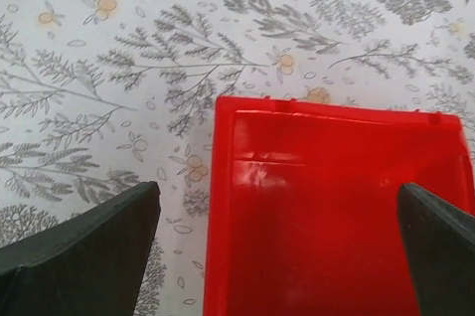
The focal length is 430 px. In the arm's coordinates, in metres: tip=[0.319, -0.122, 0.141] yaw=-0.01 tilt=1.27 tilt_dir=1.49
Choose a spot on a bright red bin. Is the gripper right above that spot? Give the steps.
Bright red bin: pixel (308, 283)
Spot straight below the gripper: (232, 247)
Gap right in the image ≈ 0.050 m
Gap up in the image ≈ -0.021 m
Image right, in the arm's axes = (cos(yaw), sin(yaw)) = (cos(-0.01), sin(-0.01)) = (1.000, -0.010)
Image up, in the arm's axes = (-sin(yaw), cos(yaw)) = (0.010, 1.000)
Move = gap right · image right + gap up · image up = 0.050 · (1.000, -0.010) + (-0.021) · (0.010, 1.000) = (0.050, -0.022) m
New position = tip + move = (0.319, -0.122) + (0.050, -0.022) = (0.369, -0.144) m
Length of the move = √(0.050² + (-0.022)²) = 0.055 m
Lined up (within 0.02 m)? 0.055 ≥ 0.02, so no
